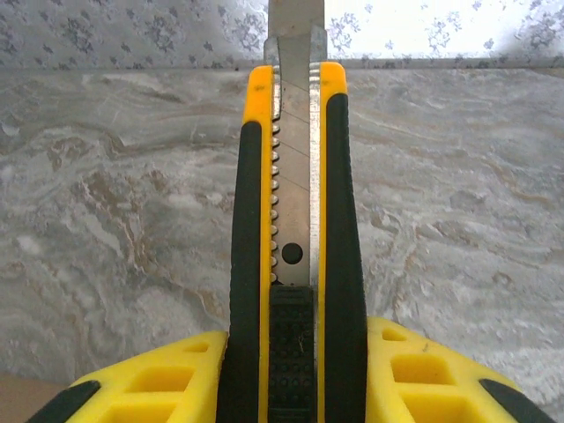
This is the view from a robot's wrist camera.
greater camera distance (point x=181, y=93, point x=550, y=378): Point x=181, y=93.
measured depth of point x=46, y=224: 35 cm.
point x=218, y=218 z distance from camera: 33 cm.
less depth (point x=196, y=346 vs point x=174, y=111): Point x=196, y=346.
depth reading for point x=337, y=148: 9 cm.
